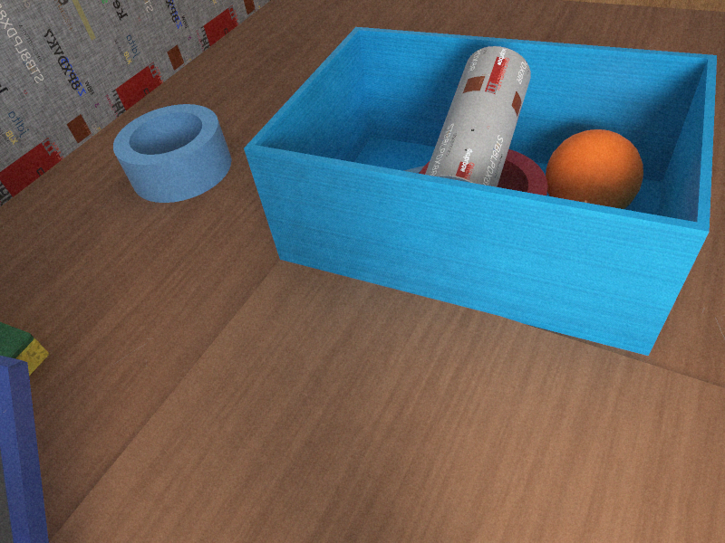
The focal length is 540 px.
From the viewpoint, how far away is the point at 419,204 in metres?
0.37

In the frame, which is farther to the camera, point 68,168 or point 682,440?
point 68,168

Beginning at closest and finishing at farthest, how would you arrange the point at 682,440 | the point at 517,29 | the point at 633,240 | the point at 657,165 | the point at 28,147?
the point at 633,240 → the point at 682,440 → the point at 657,165 → the point at 28,147 → the point at 517,29

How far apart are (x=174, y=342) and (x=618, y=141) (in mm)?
384

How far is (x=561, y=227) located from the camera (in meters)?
0.33

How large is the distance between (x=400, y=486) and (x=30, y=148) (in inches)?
21.39

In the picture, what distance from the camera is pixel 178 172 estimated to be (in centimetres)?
53.7

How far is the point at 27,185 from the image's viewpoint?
61.0cm

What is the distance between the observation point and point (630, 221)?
308 mm

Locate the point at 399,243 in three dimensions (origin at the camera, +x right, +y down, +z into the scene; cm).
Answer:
(2.7, -2.0, 40.3)

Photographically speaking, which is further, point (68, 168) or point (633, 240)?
point (68, 168)

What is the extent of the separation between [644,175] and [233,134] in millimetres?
436

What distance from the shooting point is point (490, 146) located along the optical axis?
0.39 m

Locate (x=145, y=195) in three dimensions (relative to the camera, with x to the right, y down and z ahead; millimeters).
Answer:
(-224, -79, 561)

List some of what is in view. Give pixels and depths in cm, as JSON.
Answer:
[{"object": "can", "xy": [482, 118], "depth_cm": 39.4}]

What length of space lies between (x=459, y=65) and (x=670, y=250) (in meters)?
0.27

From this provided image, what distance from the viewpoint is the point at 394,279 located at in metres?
0.44

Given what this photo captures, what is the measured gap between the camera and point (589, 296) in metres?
0.36
